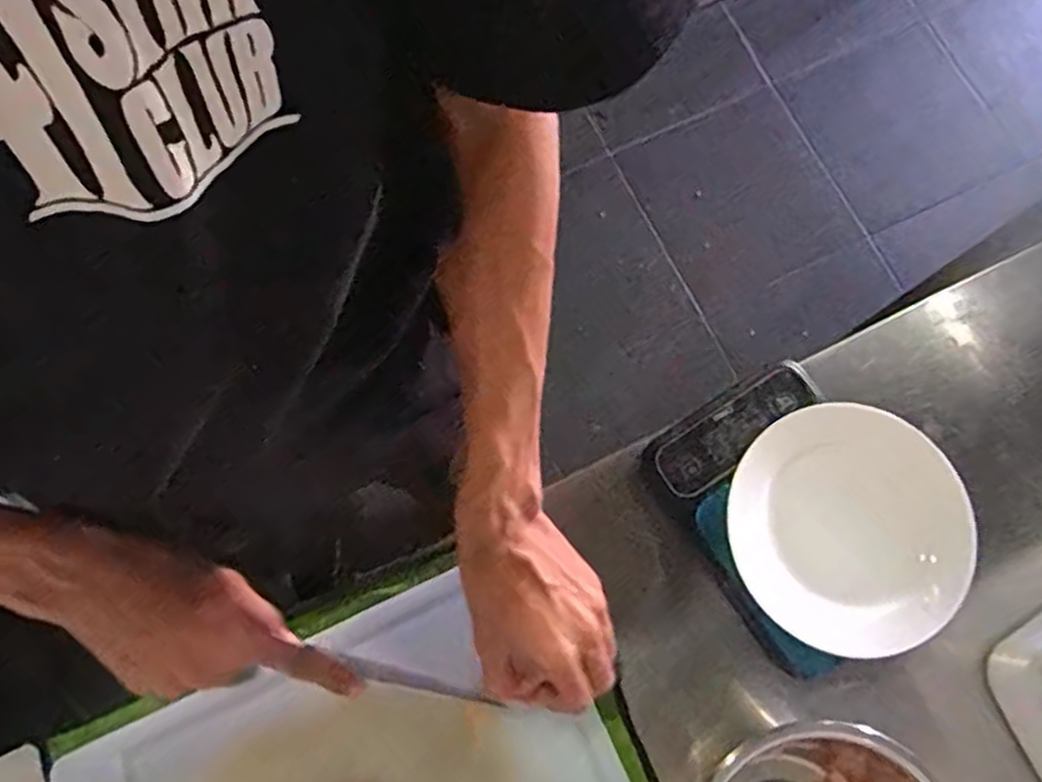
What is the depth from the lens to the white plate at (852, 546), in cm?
51.9
